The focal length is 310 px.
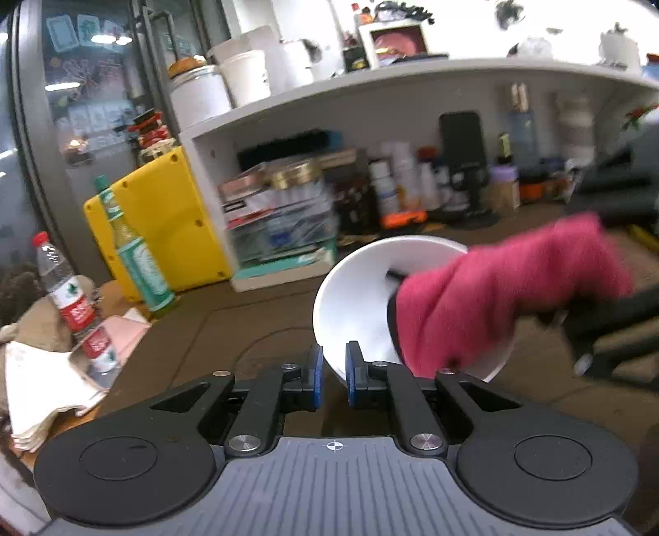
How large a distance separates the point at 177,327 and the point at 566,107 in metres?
0.769

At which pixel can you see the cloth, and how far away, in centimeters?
(494, 289), 13.1 centimeters

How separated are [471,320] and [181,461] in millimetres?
137

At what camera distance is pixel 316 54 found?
2089mm

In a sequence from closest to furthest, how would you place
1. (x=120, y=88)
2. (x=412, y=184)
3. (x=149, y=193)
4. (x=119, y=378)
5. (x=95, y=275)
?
(x=119, y=378) < (x=149, y=193) < (x=412, y=184) < (x=95, y=275) < (x=120, y=88)

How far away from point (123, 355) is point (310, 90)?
0.431 meters

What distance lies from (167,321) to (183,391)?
37.0cm

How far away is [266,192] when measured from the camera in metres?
0.422

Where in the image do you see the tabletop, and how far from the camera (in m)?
(206, 329), 0.356 m

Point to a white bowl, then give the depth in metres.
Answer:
[354, 289], 0.226 metres

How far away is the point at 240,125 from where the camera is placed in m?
0.467

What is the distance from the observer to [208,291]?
455 millimetres

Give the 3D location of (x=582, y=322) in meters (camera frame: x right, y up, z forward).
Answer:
(0.113, -0.020, 0.107)

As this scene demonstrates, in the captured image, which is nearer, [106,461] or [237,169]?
[106,461]

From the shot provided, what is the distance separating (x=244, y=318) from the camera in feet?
1.176

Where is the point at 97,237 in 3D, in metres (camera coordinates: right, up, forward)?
(-0.432, 0.076, 0.427)

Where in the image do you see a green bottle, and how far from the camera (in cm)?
[136,255], 38.7 cm

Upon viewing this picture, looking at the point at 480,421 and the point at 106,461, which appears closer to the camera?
the point at 106,461

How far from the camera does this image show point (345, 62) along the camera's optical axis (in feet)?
7.486

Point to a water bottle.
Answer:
(70, 300)

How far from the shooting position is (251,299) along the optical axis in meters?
0.396

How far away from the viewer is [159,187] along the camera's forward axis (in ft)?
1.285

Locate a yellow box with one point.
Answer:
(164, 222)
